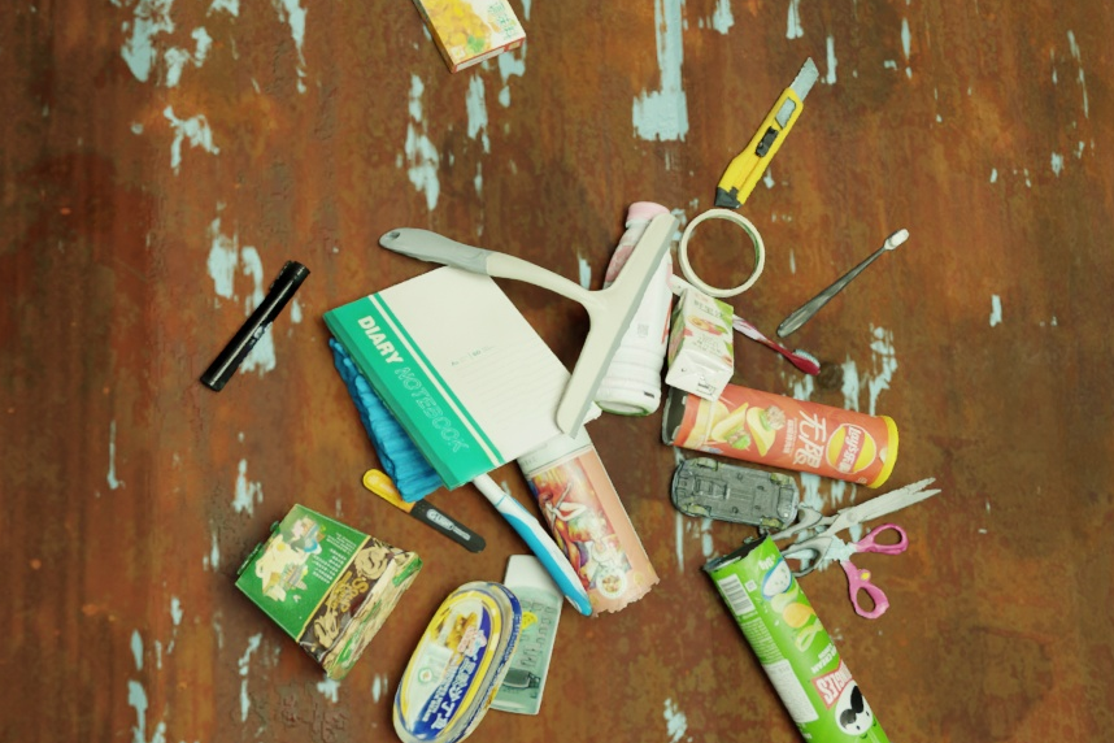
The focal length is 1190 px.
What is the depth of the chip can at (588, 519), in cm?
106.6
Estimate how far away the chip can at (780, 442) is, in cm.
113.0
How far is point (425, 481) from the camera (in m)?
1.004
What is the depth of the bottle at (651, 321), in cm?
111.3
